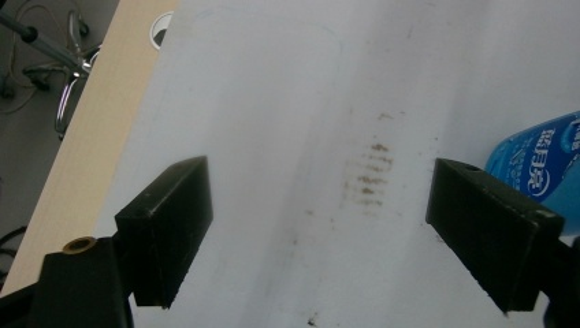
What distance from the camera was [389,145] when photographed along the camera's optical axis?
296mm

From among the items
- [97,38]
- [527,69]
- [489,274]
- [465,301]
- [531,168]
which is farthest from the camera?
[97,38]

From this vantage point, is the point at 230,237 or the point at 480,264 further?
the point at 230,237

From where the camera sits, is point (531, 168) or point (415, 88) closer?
point (531, 168)

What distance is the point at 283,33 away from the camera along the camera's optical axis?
32.7 centimetres

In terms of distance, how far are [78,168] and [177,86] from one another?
15.8 centimetres

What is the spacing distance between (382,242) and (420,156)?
0.302 feet

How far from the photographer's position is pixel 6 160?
117.2cm

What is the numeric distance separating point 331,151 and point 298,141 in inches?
1.37

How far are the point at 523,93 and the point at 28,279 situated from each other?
567mm

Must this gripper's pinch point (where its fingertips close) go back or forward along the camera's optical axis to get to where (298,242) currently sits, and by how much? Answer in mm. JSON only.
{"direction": "forward", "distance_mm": 175}

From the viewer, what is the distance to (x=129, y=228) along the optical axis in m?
0.07

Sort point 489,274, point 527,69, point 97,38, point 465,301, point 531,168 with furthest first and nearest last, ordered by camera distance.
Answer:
1. point 97,38
2. point 527,69
3. point 465,301
4. point 531,168
5. point 489,274

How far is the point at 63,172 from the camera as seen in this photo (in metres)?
0.35

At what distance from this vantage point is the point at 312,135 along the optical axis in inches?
12.01

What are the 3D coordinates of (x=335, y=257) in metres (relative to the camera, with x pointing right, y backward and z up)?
(0.043, -0.283, -0.089)

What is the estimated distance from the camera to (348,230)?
28.6cm

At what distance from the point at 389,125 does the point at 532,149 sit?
11.7cm

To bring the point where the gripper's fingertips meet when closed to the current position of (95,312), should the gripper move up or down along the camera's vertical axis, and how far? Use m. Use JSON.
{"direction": "down", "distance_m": 0.017}

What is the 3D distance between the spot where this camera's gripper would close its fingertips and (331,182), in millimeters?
185

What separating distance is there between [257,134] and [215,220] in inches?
3.87

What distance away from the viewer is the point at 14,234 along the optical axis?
1095 mm

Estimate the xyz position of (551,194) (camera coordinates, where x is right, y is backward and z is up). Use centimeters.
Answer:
(17.3, -19.4, -2.0)

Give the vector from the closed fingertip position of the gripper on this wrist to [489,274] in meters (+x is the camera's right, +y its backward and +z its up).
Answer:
(0.042, 0.037, -0.021)

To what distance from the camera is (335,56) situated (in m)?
0.32

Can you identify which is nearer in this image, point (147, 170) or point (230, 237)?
point (230, 237)

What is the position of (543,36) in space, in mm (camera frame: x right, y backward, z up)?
(256, -297, 129)
